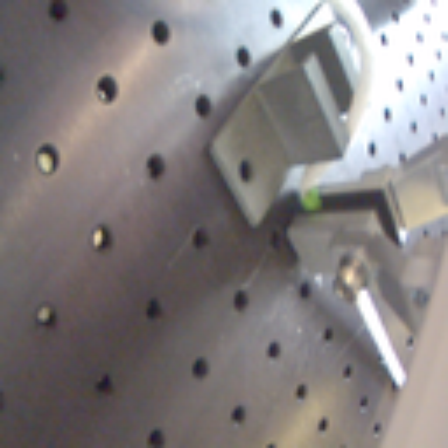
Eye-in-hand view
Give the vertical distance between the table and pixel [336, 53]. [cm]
2.8 cm
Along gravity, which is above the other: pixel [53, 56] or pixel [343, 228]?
pixel [343, 228]
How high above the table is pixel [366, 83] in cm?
3.7 cm
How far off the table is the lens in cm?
10.9 cm
